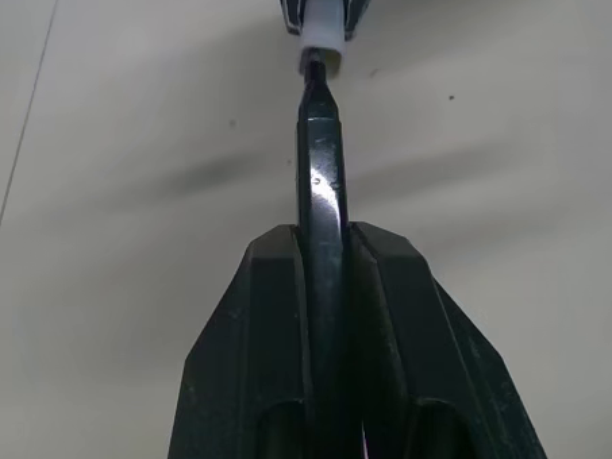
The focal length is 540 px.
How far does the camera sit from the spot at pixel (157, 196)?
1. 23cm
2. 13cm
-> 1
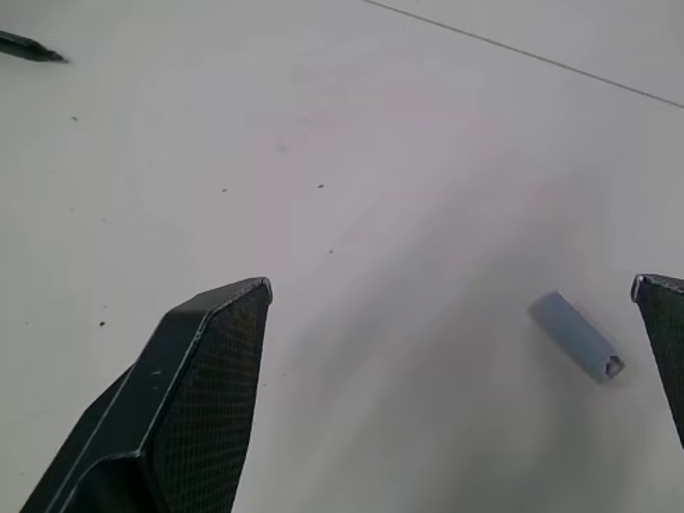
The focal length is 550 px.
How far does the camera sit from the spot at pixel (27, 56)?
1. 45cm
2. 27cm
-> 2
